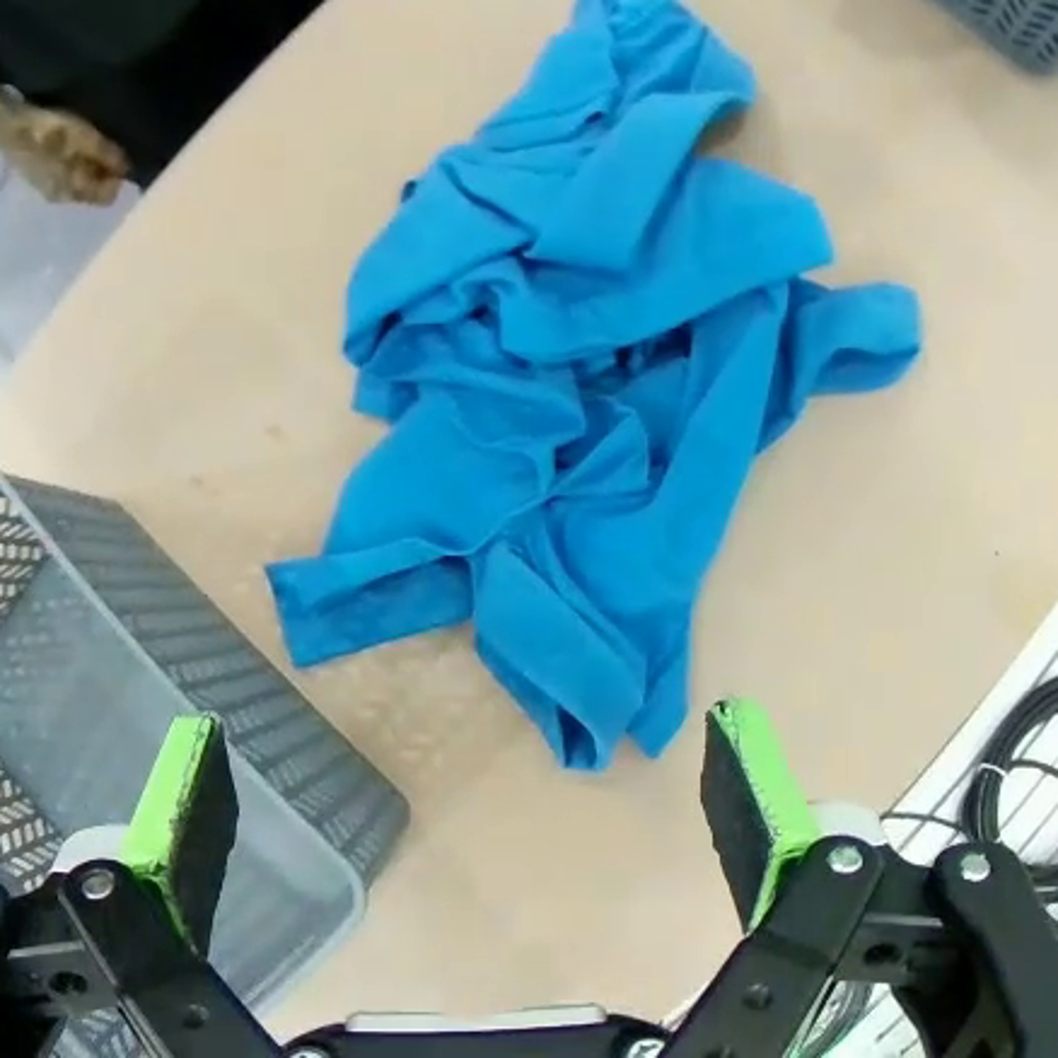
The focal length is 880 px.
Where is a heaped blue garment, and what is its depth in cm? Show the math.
Position in the image: (590, 327)
Edges: (368, 251), (739, 488)
Size in the image = √((739 - 368)² + (488 - 251)²) = 440 px
Physical size ≈ 21.3 cm
Depth = focal length × physical size / size in the image = 880 × 21.3 / 440 = 42.6 cm
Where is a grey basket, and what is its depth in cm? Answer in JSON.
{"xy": [30, 646], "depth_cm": 50.7}
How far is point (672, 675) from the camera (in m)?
0.445
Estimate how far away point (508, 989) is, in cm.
46.0
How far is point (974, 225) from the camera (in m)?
0.453
